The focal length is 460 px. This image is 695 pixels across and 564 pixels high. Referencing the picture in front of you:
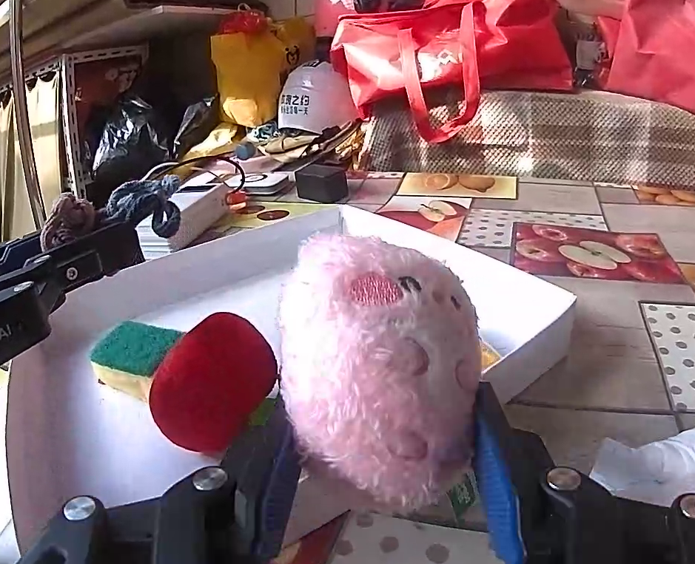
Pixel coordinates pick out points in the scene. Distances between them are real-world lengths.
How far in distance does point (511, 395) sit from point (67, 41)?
1.13 metres

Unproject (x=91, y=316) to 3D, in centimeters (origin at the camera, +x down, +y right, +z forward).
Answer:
(2.8, -20.5, 32.2)

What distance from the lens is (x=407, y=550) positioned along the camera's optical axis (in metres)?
0.16

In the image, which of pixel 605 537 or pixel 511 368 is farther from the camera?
pixel 511 368

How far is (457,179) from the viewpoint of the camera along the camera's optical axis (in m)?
0.61

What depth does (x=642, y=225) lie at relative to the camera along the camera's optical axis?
0.43 meters

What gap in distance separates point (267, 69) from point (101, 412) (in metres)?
0.87

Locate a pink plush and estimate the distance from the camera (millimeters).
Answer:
[385,365], 93 millimeters

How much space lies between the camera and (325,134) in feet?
2.96

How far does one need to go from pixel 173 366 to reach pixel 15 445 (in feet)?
0.33

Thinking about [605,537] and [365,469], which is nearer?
[605,537]

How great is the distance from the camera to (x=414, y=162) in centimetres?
78.5

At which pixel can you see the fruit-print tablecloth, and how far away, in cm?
(688, 365), 22.9 cm

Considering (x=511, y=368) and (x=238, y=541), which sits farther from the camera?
(x=511, y=368)

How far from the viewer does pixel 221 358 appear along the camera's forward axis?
0.635 ft

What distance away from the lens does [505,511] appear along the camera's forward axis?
7.1cm

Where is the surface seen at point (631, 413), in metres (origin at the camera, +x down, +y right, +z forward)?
(0.074, 0.154, 0.208)

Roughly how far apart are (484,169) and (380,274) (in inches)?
27.29

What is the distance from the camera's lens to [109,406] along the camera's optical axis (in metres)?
0.25
